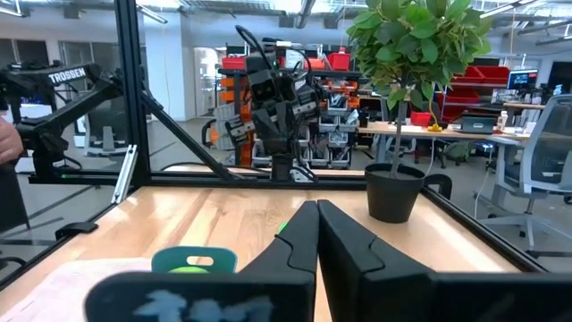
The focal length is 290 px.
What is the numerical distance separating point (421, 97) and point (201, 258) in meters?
0.424

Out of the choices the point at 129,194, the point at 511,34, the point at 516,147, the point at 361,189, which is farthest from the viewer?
the point at 511,34

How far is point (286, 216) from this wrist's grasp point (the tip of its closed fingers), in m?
0.488

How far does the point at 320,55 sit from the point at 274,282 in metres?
2.472

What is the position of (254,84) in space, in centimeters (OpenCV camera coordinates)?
(-6.2, -14.5, 54.2)

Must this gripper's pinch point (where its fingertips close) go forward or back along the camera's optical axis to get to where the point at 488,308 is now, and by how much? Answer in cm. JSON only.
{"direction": "back", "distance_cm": 7.4}

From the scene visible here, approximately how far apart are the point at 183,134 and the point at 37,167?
367 mm

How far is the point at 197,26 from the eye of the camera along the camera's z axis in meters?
4.740

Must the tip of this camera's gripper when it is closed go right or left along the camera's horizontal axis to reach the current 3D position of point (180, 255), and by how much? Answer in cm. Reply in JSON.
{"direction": "left", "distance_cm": 14.4}

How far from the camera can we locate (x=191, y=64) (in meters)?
4.826

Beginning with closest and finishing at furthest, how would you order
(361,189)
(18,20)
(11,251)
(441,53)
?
(441,53) < (361,189) < (11,251) < (18,20)

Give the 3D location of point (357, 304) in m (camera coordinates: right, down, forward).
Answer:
(0.015, 0.030, 0.061)

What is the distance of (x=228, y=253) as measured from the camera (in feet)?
1.175

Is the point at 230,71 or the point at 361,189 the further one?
the point at 230,71

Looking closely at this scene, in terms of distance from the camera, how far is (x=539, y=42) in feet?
14.458

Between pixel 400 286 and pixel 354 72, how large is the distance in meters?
2.294

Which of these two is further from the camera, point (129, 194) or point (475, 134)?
point (475, 134)

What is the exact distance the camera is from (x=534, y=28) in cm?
441.3

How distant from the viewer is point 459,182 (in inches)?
126.68

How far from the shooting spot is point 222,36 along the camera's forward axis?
4.799 meters

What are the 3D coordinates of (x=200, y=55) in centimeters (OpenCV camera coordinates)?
(-145.1, -179.7, 483.7)

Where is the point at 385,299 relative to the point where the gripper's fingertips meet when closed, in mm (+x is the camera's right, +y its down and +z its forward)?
(6, 4, -62)

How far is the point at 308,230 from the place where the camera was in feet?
0.255

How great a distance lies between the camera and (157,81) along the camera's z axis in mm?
4774

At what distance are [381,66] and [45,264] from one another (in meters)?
0.595

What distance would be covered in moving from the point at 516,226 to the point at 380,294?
2.958 metres

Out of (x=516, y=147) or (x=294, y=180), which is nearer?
(x=294, y=180)
